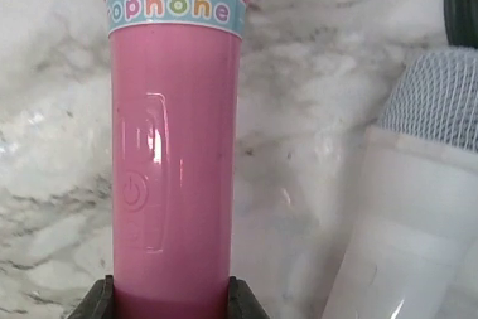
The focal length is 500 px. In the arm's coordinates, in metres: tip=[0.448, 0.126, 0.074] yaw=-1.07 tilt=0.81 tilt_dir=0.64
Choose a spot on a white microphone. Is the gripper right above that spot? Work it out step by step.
White microphone: pixel (448, 143)
Where the gripper would land: (178, 292)
Offset right in the picture ≈ 0.079 m
Offset up in the picture ≈ 0.044 m
Picture right, in the arm's axes = (cos(yaw), sin(yaw)) = (cos(-1.07), sin(-1.07)) = (0.480, -0.877)
Picture up, in the arm's axes = (-sin(yaw), cos(yaw)) = (0.877, 0.480)
Move = offset right × picture right + offset up × picture up = 0.079 × (0.480, -0.877) + 0.044 × (0.877, 0.480) = (0.077, -0.048) m
Goal = tip + move = (0.448, 0.126) + (0.077, -0.048) = (0.525, 0.078) m
Distance to move = √(0.077² + (-0.048)²) = 0.091 m
Lined up (within 0.02 m)? 0.091 ≥ 0.02, so no
